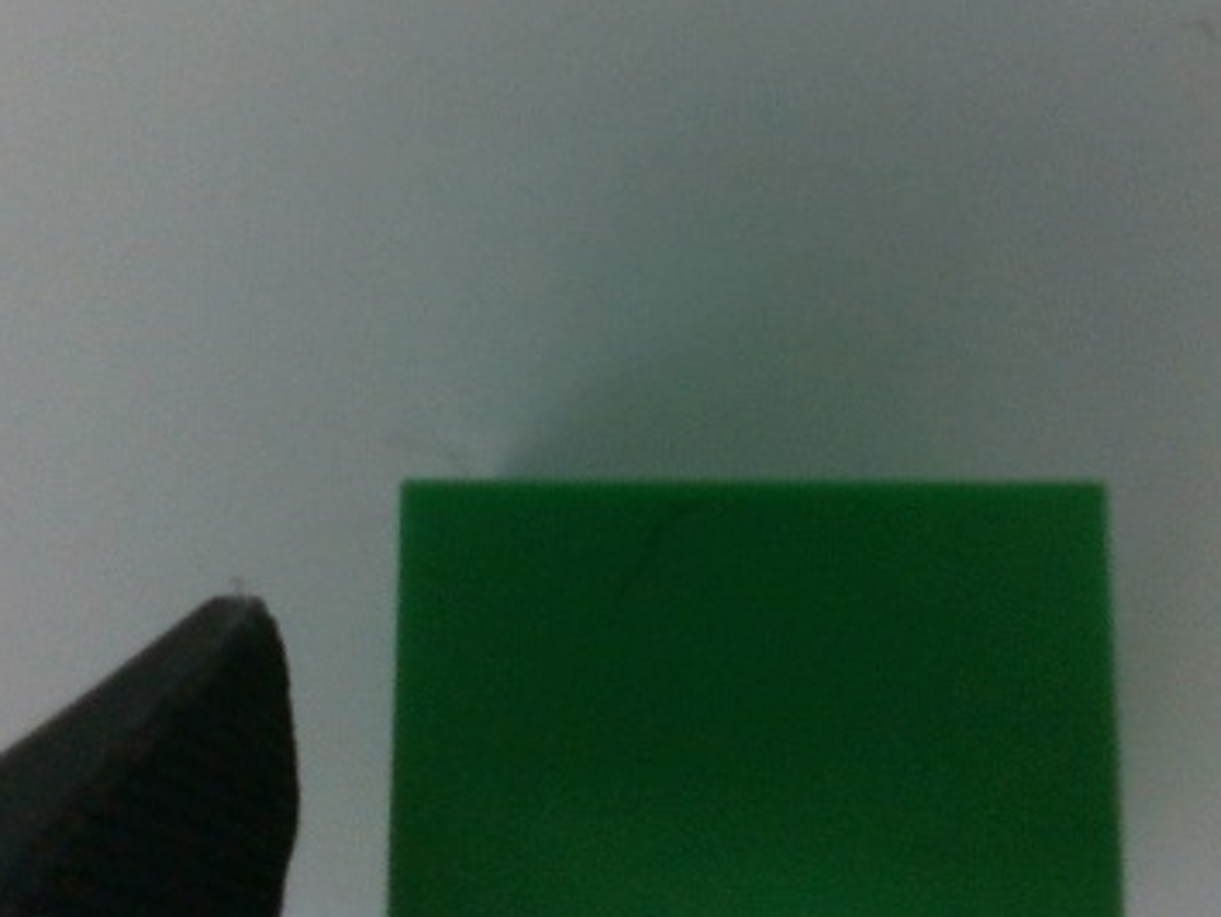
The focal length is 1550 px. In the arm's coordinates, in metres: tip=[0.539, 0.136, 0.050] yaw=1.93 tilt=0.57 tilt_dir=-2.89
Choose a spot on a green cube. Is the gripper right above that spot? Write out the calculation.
Green cube: pixel (753, 704)
Where the gripper would land: (752, 742)
Error right in the image ≈ -0.001 m
Error up in the image ≈ 0.004 m
Image right, in the arm's axes = (cos(yaw), sin(yaw)) = (cos(1.93), sin(1.93)) = (-0.352, 0.936)
Image up, in the arm's axes = (-sin(yaw), cos(yaw)) = (-0.936, -0.352)
Move = error right × image right + error up × image up = -0.001 × (-0.352, 0.936) + 0.004 × (-0.936, -0.352) = (-0.003, -0.002) m
New position = tip + move = (0.539, 0.136) + (-0.003, -0.002) = (0.536, 0.134) m
Distance to move = √((-0.003)² + (-0.002)²) = 0.004 m
Lined up (within 0.02 m)? 0.004 < 0.02, so yes
